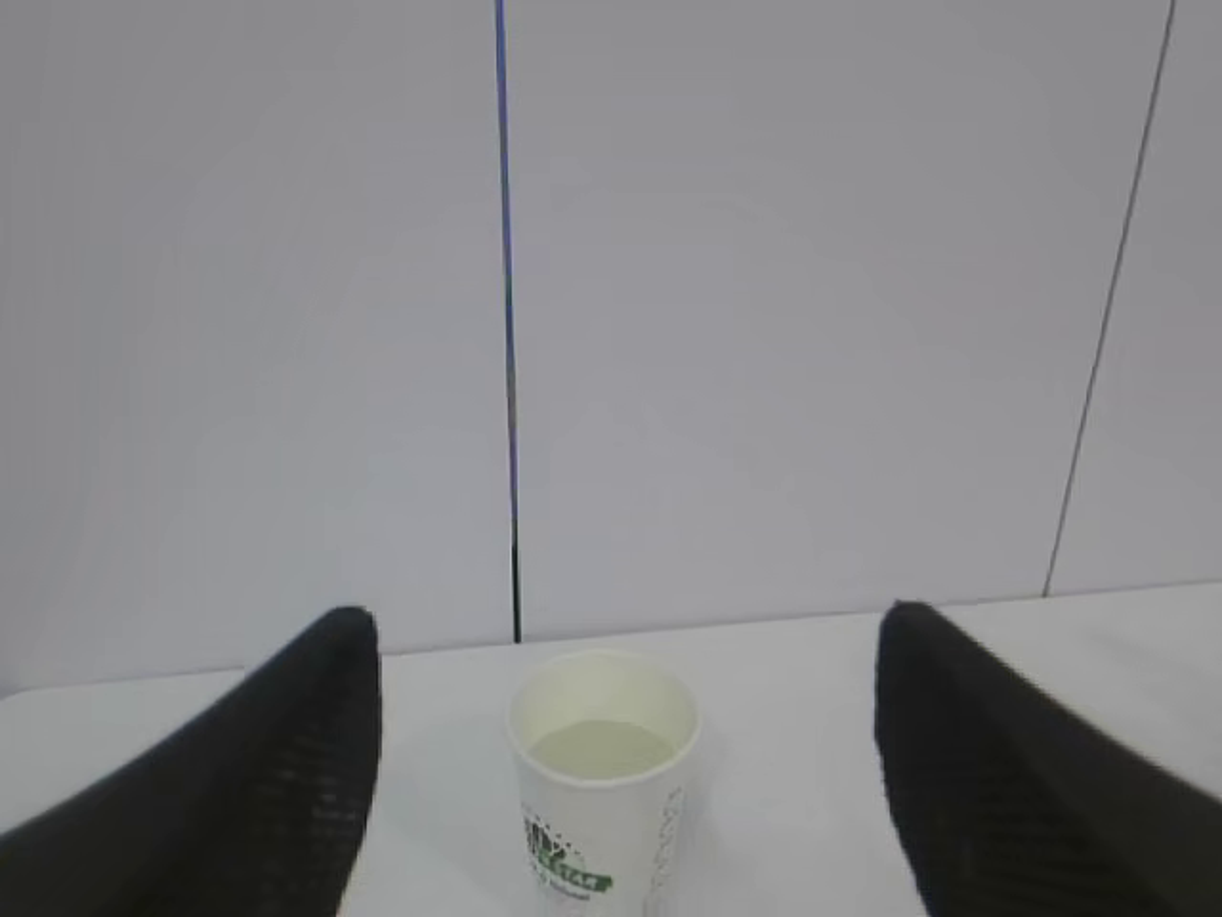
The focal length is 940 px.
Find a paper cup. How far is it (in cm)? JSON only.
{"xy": [600, 831], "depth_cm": 37.6}
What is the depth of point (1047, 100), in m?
0.565
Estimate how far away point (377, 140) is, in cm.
50.7
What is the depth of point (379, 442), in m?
0.573
